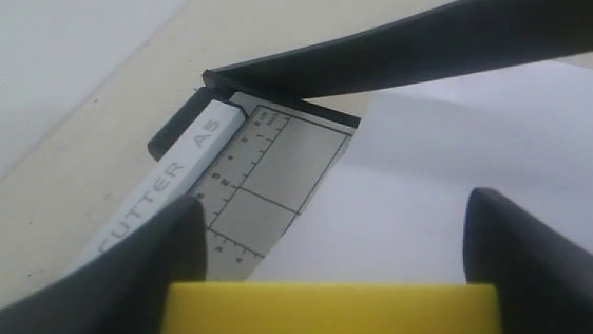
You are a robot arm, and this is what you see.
[request] From the wrist camera view, how far is the paper at pixel (507,155) from the fingertips?
[reply] approx. 11.7 cm
